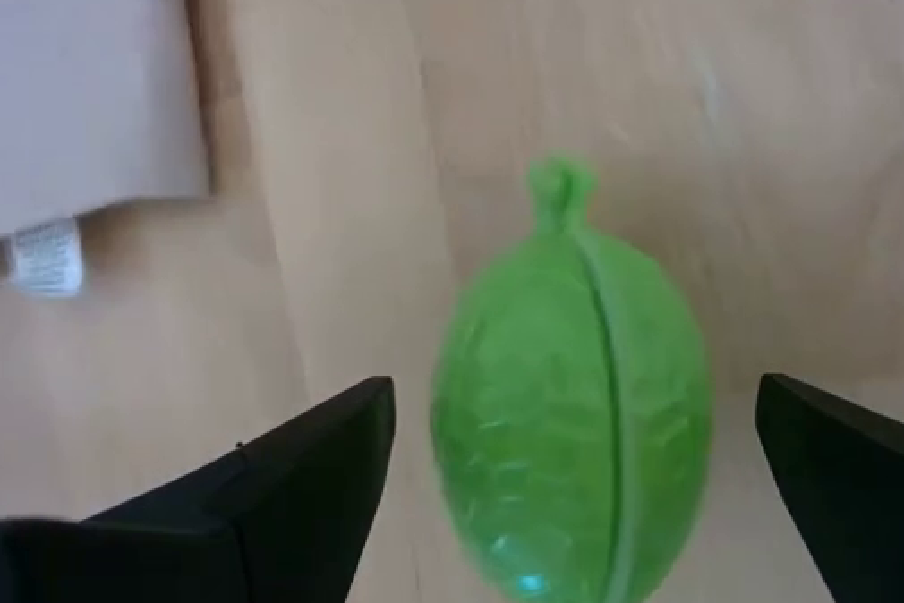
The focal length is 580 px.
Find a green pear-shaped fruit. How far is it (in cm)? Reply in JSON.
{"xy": [573, 385], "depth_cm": 8.3}
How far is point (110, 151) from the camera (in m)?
0.14
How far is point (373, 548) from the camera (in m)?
0.14
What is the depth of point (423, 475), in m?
0.14
